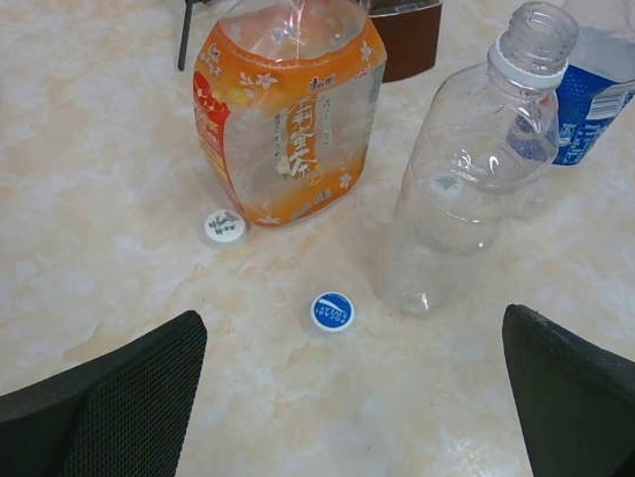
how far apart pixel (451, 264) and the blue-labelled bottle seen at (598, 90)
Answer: approx. 14.5 cm
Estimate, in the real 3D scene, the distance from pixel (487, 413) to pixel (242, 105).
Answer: approx. 23.9 cm
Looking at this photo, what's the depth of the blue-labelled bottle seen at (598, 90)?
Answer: approx. 29.8 cm
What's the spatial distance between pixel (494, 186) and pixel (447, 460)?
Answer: approx. 17.2 cm
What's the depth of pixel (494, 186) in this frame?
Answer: approx. 22.4 cm
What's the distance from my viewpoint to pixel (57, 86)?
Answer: approx. 44.6 cm
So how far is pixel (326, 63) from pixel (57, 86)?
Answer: approx. 28.8 cm
